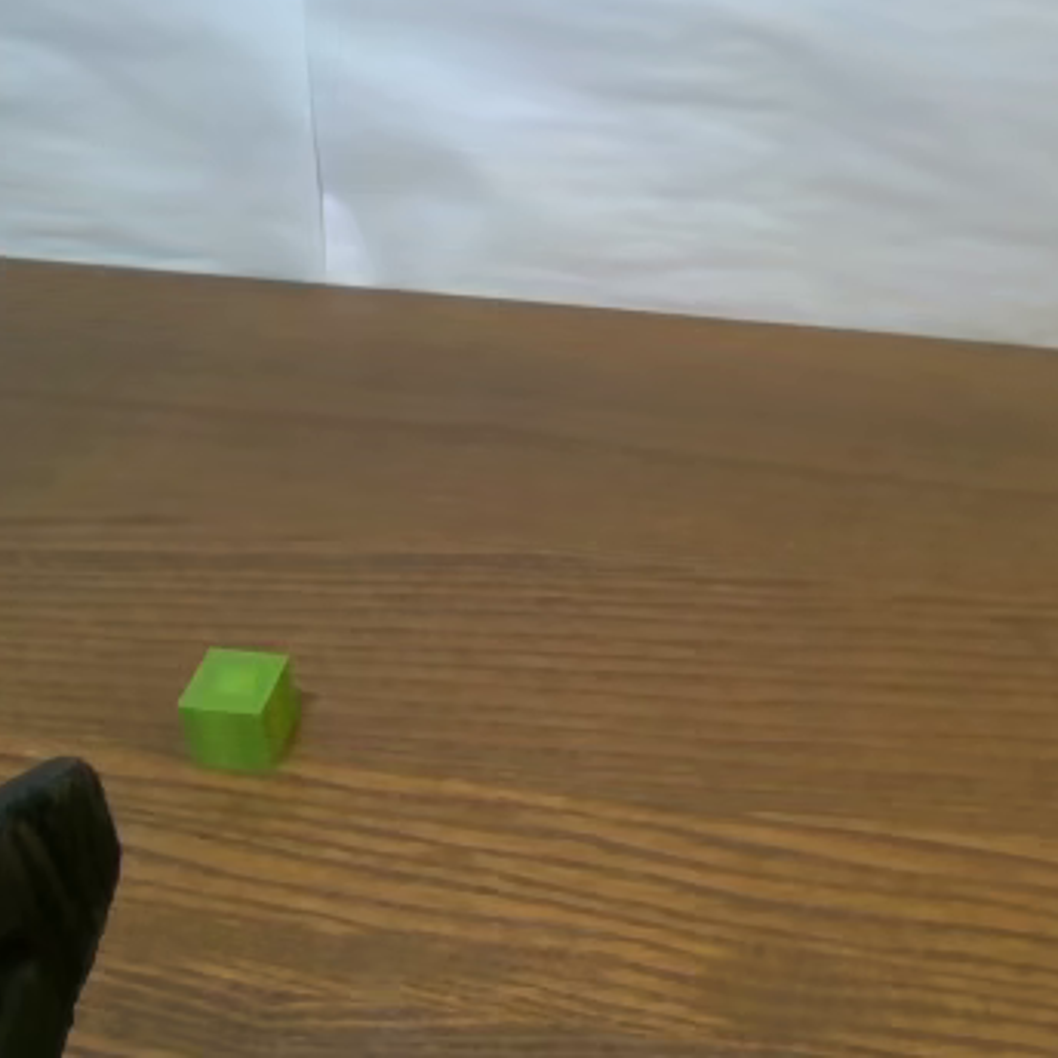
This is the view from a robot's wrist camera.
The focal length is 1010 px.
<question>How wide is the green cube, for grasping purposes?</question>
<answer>3.6 cm or so.</answer>
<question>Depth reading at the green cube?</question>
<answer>About 30.7 cm from the camera.</answer>
